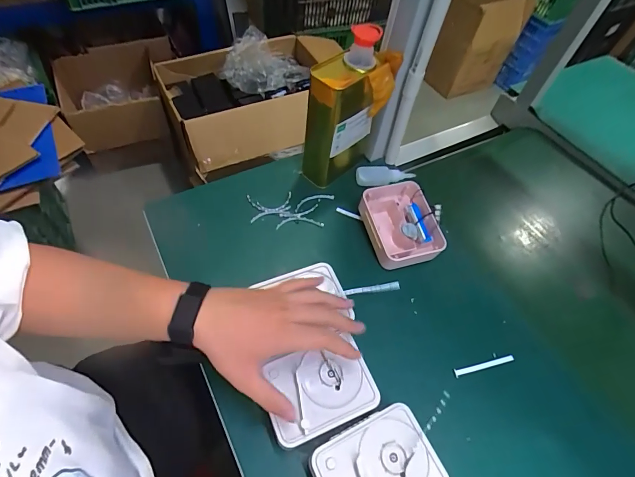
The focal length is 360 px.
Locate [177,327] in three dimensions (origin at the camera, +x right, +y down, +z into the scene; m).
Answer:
(-0.140, 0.089, 0.361)

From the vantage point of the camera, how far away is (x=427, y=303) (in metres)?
0.54

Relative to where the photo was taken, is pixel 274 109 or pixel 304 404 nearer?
pixel 304 404

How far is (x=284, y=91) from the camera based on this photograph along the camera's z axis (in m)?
1.43

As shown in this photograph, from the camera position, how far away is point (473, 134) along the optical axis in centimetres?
87.9

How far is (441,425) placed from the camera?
0.45 m

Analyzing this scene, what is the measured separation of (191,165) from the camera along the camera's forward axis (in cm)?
136.3

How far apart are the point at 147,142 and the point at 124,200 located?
30.0cm

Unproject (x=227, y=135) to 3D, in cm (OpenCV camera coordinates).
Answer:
(-32.1, -36.6, 127.1)

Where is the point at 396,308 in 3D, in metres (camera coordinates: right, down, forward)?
(0.115, 0.101, 0.536)

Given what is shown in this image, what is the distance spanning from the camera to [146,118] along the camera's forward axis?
1392mm

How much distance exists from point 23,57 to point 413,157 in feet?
4.96

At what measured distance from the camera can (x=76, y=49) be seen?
1521mm

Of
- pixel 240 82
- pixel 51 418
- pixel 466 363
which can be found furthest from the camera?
pixel 240 82

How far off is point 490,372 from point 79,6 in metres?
1.60

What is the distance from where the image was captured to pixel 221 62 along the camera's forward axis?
1.46 m

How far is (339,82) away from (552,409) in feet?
1.67

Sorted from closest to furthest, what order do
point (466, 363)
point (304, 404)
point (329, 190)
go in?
point (304, 404), point (466, 363), point (329, 190)

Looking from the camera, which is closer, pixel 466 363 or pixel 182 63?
pixel 466 363

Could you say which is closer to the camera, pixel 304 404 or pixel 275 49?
pixel 304 404

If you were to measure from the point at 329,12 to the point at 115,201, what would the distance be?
4.073ft

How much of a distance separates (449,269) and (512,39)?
180.6 centimetres

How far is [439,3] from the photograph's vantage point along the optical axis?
1.490 feet
